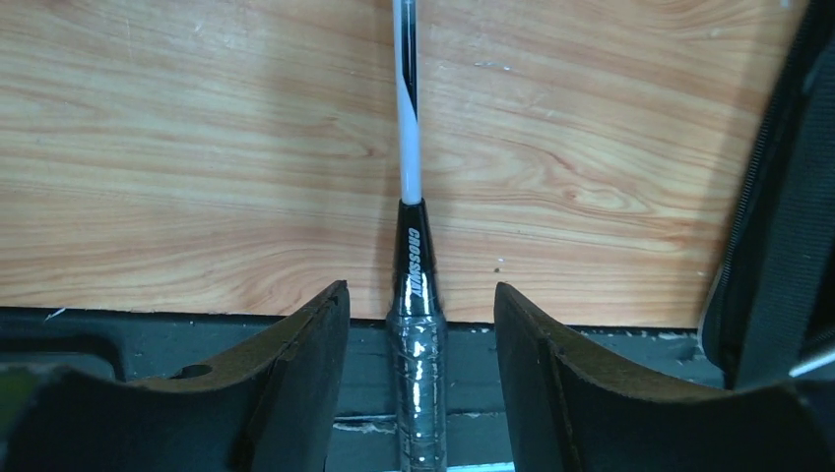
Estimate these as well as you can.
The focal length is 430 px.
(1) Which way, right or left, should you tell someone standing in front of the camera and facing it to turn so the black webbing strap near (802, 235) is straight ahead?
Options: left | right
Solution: left
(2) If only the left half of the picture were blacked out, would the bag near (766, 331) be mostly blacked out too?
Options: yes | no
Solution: no
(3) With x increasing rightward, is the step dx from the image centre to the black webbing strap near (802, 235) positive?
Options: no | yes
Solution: yes
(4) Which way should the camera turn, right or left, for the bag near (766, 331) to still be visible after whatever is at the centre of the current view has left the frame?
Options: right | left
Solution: right
